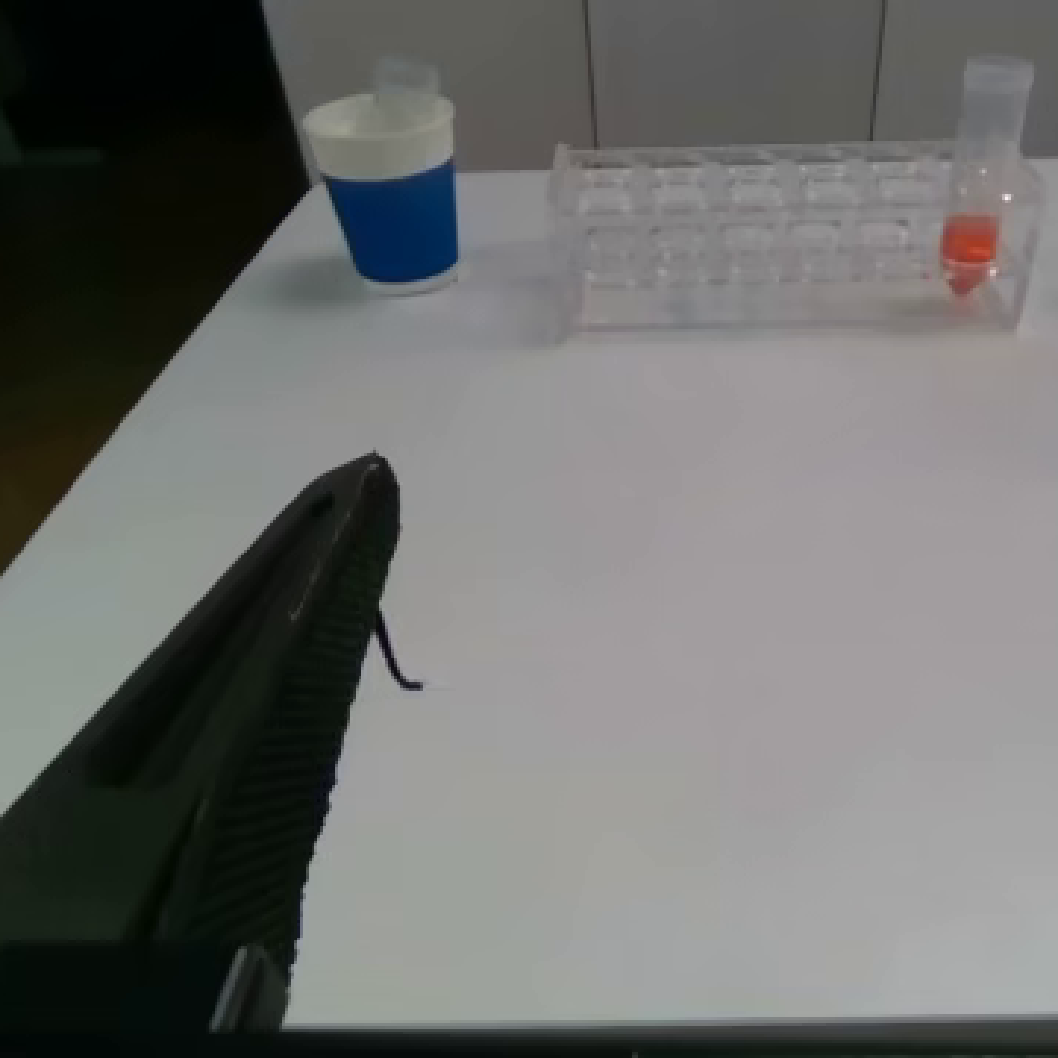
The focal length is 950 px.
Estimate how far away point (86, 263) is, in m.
2.462
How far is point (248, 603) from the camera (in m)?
0.092
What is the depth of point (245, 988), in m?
0.061
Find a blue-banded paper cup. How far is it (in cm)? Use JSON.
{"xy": [380, 145], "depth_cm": 47.7}
